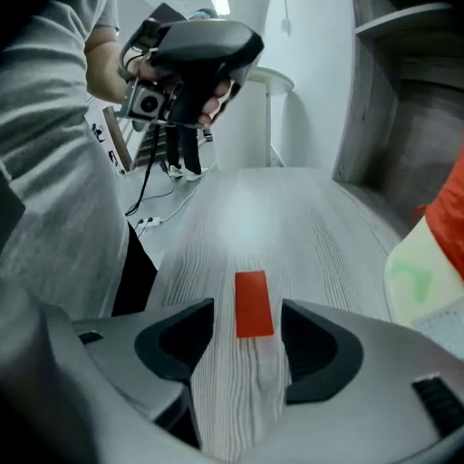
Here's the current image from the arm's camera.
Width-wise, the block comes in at 31 millimeters.
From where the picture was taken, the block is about 116 millimeters away.
